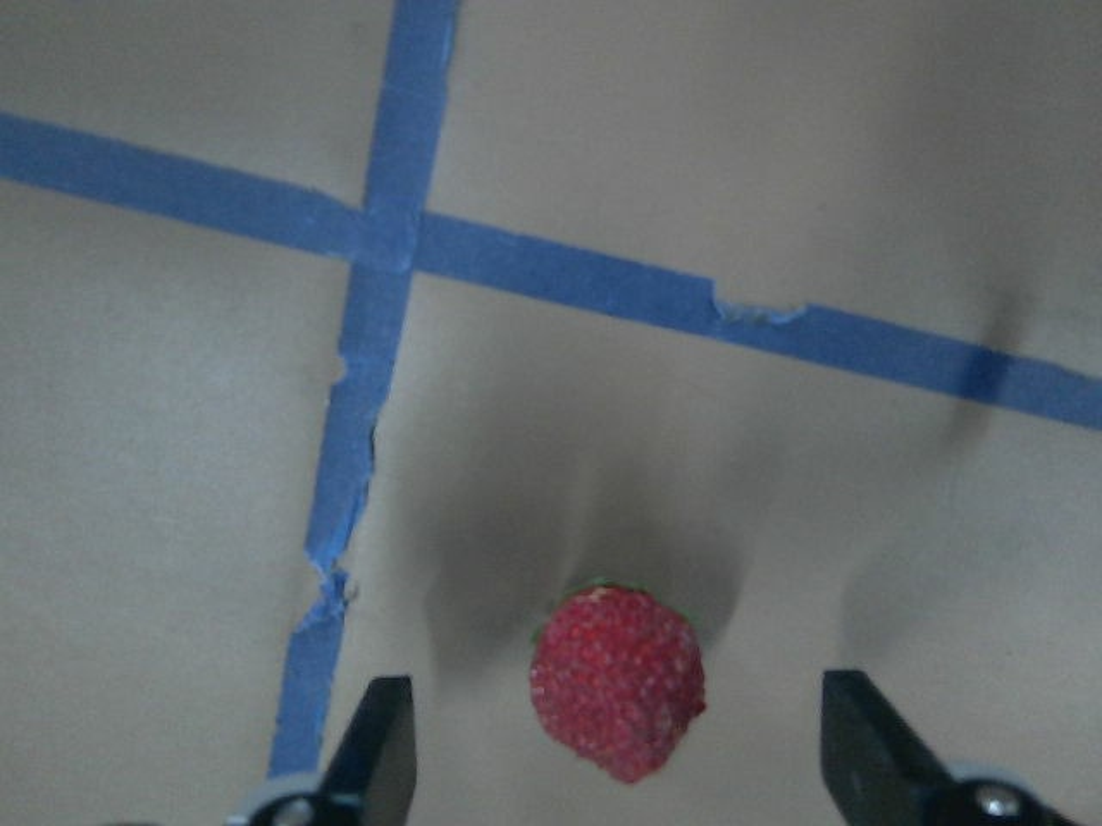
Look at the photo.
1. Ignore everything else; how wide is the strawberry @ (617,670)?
Approx. 2.8 centimetres
